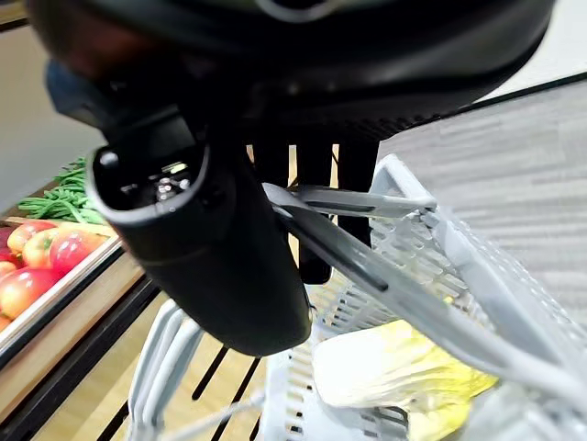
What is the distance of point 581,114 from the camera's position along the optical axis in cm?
104.4

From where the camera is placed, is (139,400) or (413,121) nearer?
(413,121)

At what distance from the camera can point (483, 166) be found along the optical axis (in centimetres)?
111.8

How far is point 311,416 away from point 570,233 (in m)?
0.88

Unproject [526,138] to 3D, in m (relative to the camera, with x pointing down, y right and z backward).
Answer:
(-0.365, 0.943, -1.114)

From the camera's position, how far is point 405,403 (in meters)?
0.26

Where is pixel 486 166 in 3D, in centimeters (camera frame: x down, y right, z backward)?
(-24.9, 77.8, -111.1)

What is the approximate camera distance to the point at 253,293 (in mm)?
64

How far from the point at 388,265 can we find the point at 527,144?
4.521ft

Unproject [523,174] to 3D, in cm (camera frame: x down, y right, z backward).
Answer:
(-19.4, 81.9, -98.0)

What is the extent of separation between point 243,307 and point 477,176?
128.7 cm

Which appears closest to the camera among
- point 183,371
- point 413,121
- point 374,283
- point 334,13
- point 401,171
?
point 334,13

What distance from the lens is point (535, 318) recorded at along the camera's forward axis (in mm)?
105

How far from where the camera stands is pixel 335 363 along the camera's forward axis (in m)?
0.28

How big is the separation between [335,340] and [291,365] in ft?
0.18

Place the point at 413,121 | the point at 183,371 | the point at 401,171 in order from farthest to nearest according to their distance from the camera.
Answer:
the point at 401,171
the point at 183,371
the point at 413,121

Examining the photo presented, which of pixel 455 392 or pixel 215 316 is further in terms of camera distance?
pixel 455 392

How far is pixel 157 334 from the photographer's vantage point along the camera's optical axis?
0.13 meters

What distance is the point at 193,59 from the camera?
0.148ft

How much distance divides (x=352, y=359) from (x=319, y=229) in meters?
0.24

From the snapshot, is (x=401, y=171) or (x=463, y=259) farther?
(x=401, y=171)

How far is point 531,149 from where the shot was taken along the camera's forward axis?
1.05m
